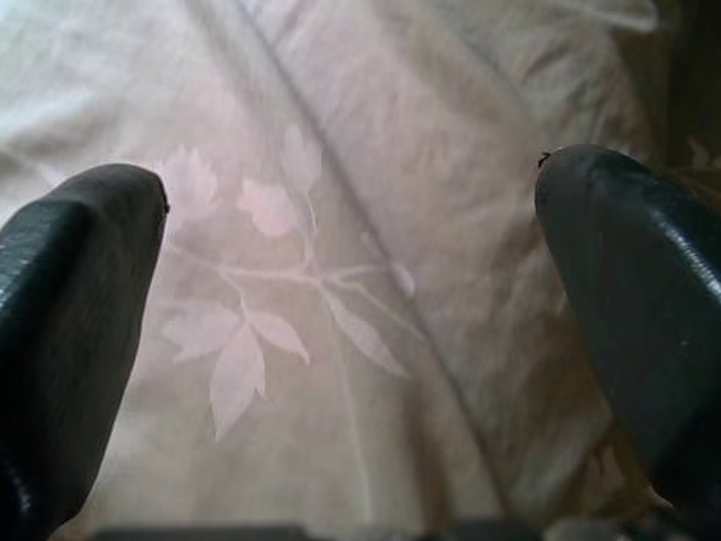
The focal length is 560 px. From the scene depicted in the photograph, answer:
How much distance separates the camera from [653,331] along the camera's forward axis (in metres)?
0.07

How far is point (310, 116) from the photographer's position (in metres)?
0.23

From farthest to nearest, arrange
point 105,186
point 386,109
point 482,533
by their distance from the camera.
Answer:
point 386,109
point 105,186
point 482,533

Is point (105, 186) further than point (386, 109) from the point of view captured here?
No

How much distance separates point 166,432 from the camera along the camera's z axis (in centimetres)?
19.0

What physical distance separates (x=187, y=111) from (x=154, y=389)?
0.12 meters

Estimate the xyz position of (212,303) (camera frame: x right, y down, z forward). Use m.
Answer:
(-0.055, 0.012, 0.204)

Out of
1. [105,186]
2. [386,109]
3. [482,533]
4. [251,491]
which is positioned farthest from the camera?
[386,109]

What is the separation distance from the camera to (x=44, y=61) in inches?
9.95

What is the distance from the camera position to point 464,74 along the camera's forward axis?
231mm

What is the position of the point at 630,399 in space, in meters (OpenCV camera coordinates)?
(0.037, 0.017, 0.076)

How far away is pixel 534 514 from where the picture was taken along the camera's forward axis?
0.580ft

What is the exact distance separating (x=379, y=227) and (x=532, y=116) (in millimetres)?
78

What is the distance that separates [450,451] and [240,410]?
0.235 feet

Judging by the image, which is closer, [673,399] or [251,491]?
[673,399]

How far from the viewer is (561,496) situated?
7.07 inches

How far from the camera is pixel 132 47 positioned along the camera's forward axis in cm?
25.2

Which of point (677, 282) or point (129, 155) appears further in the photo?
point (129, 155)

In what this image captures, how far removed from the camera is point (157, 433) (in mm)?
190

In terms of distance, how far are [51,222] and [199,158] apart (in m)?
0.17

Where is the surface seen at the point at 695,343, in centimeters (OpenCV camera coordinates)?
(3.8, 0.8, 6.4)

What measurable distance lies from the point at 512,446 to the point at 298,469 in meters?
0.07

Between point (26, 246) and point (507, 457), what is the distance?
0.525 feet
